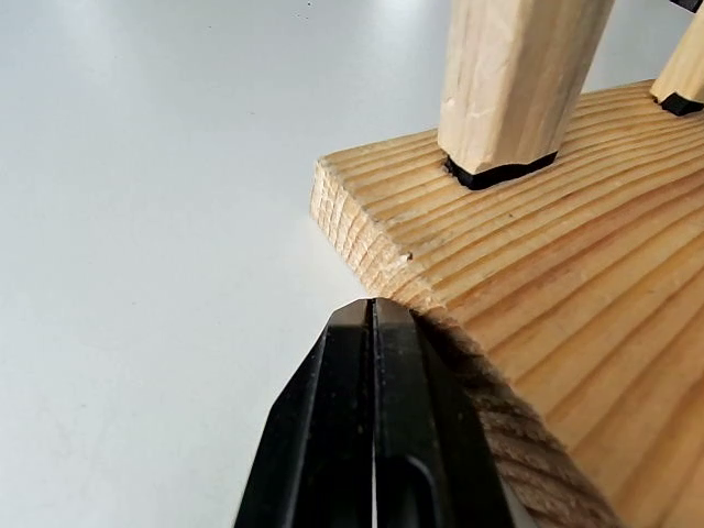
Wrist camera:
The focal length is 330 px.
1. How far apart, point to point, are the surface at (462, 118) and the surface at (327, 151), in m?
approx 0.071 metres
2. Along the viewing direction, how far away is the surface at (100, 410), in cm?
8.6 centimetres, roughly.
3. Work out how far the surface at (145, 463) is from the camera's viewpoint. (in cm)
About 8.2 centimetres from the camera.
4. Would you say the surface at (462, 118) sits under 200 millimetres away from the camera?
Yes
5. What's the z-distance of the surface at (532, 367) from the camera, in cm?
Its depth is about 7.4 centimetres.
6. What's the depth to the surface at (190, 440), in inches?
About 3.4 inches.
